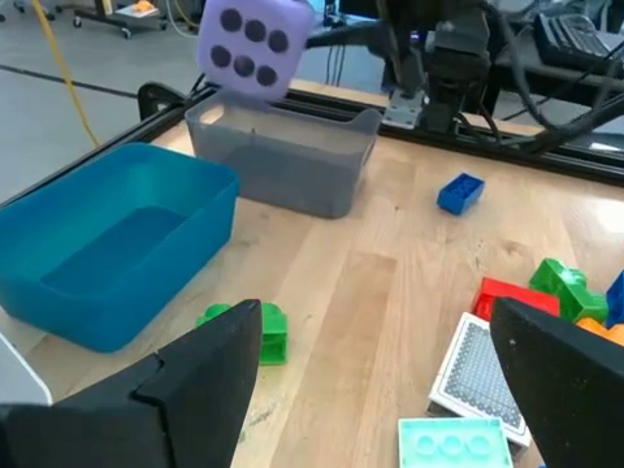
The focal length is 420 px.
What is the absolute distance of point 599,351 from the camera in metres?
0.07

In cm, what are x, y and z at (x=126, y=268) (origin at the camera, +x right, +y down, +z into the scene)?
(-16.0, 3.0, 37.2)

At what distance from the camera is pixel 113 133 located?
7.915ft

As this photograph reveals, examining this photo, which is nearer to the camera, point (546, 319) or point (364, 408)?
point (546, 319)

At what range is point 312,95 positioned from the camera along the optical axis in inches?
27.46

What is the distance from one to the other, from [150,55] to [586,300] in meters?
3.87

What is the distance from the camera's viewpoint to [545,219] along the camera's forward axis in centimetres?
49.0

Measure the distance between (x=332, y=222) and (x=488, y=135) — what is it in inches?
13.04

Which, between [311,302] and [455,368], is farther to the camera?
[311,302]

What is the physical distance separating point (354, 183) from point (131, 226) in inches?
8.77

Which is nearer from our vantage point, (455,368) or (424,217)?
(455,368)

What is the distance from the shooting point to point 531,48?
0.90m

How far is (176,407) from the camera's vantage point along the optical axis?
6.3 centimetres

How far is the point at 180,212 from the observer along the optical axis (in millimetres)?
436

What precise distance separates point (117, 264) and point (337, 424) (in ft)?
0.77

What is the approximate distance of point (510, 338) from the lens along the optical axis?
0.09 metres

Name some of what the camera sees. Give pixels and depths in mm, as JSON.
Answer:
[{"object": "grey bin", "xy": [286, 155], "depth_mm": 423}]

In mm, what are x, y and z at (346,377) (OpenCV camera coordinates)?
(25, 103, 299)
